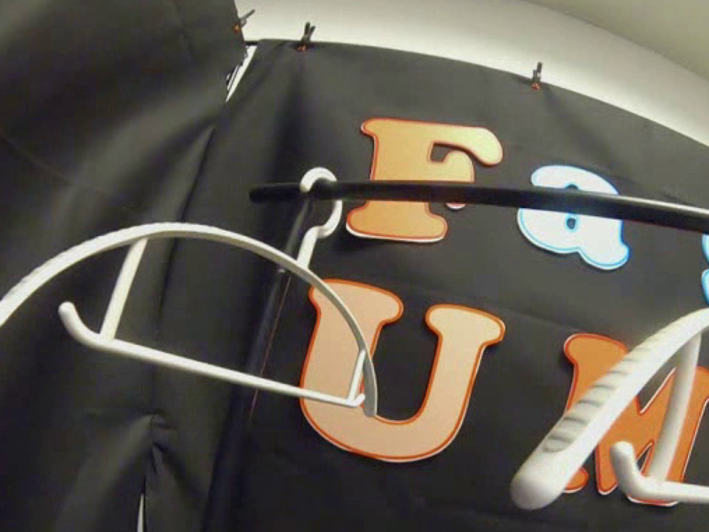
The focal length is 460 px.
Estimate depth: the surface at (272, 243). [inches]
around 31.1 inches
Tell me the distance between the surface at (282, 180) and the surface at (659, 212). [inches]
around 28.2 inches
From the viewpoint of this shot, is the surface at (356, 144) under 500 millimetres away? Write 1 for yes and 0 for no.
0
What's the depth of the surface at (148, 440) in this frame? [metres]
around 0.685 metres
